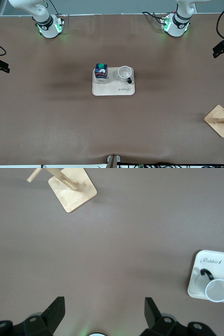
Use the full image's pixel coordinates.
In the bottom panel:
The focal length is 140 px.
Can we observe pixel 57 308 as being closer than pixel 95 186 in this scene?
Yes

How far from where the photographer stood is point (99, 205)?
1.930 ft

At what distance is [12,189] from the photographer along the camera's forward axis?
1.983 feet

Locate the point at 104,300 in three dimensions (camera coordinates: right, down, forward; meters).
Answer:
(-0.040, 0.230, 0.657)

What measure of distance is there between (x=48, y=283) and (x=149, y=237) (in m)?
0.526

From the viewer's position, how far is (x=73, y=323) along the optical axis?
27.15 inches

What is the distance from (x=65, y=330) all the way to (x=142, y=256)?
549 mm

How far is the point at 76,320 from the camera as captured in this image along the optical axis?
2.249 ft

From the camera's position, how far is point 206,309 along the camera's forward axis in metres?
0.630

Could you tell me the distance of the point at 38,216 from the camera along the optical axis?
2.020 ft

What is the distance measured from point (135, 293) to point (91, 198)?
0.475m

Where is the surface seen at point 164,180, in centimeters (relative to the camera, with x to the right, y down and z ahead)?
(21.0, -29.7, 55.2)

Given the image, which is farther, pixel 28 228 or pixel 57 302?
pixel 28 228

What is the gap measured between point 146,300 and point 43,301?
693mm

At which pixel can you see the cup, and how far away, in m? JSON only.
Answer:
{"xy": [214, 291], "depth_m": 0.564}

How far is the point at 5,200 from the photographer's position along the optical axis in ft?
2.015

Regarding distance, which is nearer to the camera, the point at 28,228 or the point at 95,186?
the point at 95,186

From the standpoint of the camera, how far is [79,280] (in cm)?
65.1

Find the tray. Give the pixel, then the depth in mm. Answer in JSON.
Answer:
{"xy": [198, 271], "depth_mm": 602}
